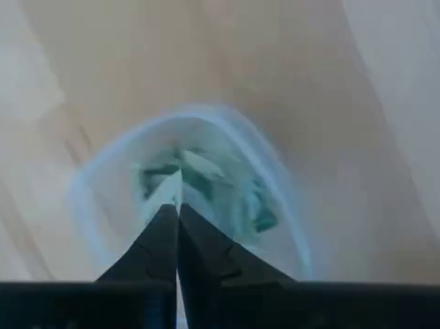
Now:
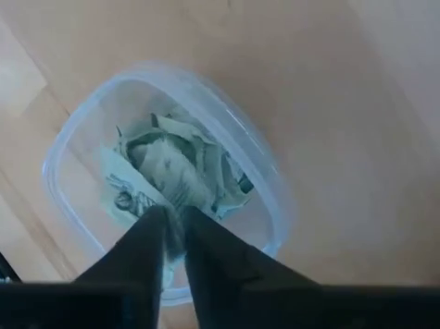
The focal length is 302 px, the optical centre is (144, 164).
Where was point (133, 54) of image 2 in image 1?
[159, 92]
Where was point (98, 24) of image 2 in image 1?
[130, 58]
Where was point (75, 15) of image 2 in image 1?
[108, 45]
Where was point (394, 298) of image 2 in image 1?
on the gripper
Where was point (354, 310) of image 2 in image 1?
on the gripper
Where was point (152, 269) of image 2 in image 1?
on the gripper
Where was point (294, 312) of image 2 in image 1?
on the gripper
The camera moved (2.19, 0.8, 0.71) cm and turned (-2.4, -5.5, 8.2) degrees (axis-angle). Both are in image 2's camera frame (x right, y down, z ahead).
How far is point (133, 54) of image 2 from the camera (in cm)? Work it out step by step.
In image 1: (159, 92)
Lens distortion: small
Corrected for the turn = (159, 92) rotated by (2.4, 5.5, -8.2) degrees = (177, 74)
Disparity in x = 177 - 133 = 44 px
Pixels from centre = 177 - 144 = 33 px
Depth = (focal length × move right - pixels from centre × move ahead) / disparity = (302 × 2.19 - 33 × 0.71) / 44 = (661.38 - 23.43) / 44 = 637.95 / 44 = 14.5 cm
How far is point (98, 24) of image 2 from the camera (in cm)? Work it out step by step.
In image 1: (130, 58)
Lens distortion: small
Corrected for the turn = (130, 58) rotated by (2.4, 5.5, -8.2) degrees = (143, 45)
Disparity in x = 143 - 98 = 45 px
Pixels from centre = 143 - 144 = -1 px
Depth = (focal length × move right - pixels from centre × move ahead) / disparity = (302 × 2.19 - (-1) × 0.71) / 45 = (661.38 - (-0.71)) / 45 = 662.09 / 45 = 14.7 cm
